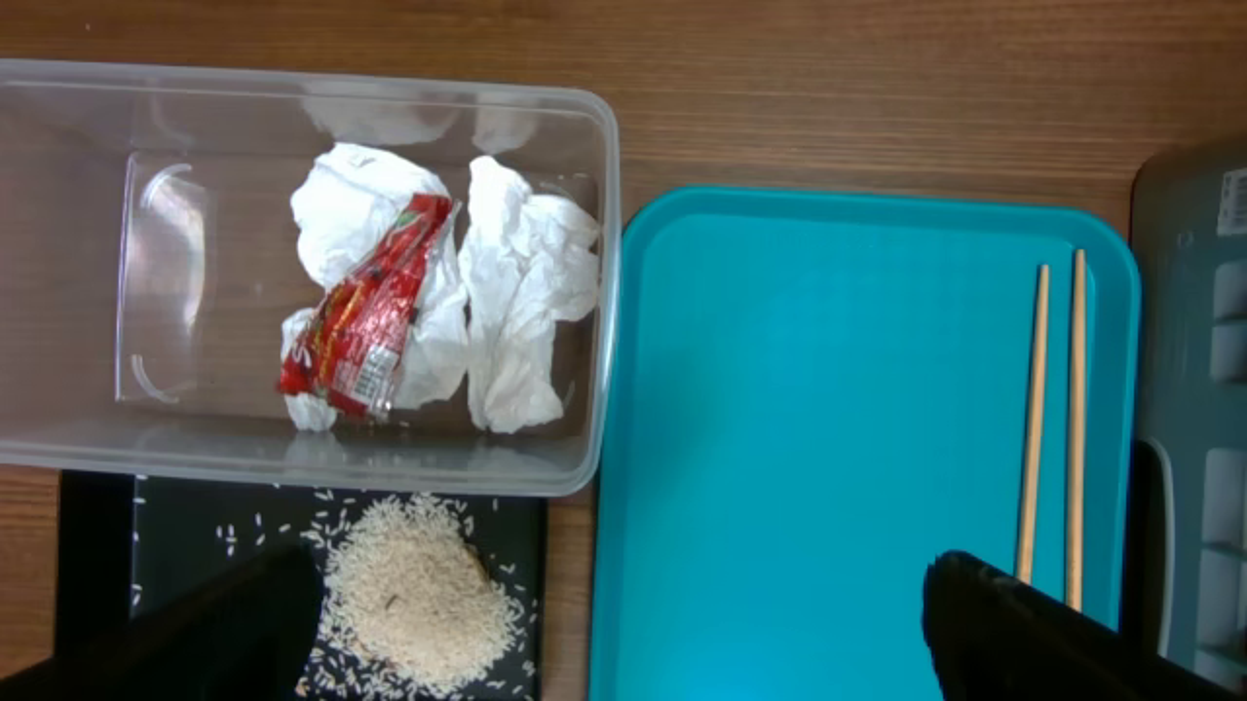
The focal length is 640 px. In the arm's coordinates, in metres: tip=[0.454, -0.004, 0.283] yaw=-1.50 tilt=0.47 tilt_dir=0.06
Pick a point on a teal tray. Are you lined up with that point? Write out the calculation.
Teal tray: at (811, 456)
Spot straight below the gripper: (619, 418)
Error right in the picture ≈ 0.115 m
Error up in the picture ≈ -0.022 m
Picture right, in the arm's axes = (cos(yaw), sin(yaw)) = (cos(-1.50), sin(-1.50)) = (0.071, -0.997)
Picture up, in the arm's axes = (-sin(yaw), cos(yaw)) = (0.997, 0.071)
Move = error right × picture right + error up × picture up = 0.115 × (0.071, -0.997) + (-0.022) × (0.997, 0.071) = (-0.014, -0.116) m
New position = tip + move = (0.454, -0.004) + (-0.014, -0.116) = (0.440, -0.120) m
Length of the move = √((-0.014)² + (-0.116)²) = 0.117 m
Lined up (within 0.02 m)? 0.117 ≥ 0.02, so no
